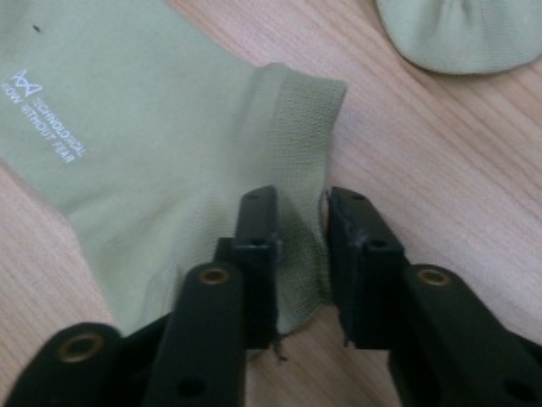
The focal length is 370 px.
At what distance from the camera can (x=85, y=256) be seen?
0.369ft

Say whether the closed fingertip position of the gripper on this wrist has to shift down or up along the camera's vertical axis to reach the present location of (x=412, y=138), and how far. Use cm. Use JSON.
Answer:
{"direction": "up", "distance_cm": 2.8}

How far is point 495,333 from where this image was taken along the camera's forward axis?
0.057 meters

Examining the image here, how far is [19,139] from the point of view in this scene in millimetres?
118

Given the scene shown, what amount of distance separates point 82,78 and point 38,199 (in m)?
0.043

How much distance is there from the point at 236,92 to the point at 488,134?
8.4 cm

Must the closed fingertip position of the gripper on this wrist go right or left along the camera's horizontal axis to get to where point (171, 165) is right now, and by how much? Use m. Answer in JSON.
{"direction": "left", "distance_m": 0.037}

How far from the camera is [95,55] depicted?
12.5cm

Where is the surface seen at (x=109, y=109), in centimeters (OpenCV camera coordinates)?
(-5.3, -3.1, 12.0)

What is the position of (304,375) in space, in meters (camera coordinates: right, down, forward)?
(0.009, 0.049, 0.105)

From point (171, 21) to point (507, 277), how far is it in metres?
0.138

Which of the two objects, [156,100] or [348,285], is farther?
[156,100]

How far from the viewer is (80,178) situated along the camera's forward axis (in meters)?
0.116

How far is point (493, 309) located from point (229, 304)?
0.086m

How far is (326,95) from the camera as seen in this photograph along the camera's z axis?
0.111m

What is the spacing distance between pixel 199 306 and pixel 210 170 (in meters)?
0.043

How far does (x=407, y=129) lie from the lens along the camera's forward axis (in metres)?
0.121

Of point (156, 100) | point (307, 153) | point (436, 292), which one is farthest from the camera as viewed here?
point (156, 100)

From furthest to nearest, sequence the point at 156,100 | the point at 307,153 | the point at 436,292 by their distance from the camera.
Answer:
1. the point at 156,100
2. the point at 307,153
3. the point at 436,292

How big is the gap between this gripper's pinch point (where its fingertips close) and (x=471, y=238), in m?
0.054

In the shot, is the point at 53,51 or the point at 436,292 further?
the point at 53,51

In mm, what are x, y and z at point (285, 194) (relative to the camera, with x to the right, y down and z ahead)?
(4, -2, 96)

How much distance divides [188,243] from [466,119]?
0.097m

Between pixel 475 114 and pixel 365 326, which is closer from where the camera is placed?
pixel 365 326

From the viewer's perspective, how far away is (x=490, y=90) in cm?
12.3

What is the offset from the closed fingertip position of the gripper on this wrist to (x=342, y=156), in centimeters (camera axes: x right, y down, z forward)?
(1.6, -2.1, 0.7)

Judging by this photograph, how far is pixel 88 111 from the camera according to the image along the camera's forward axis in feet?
0.394
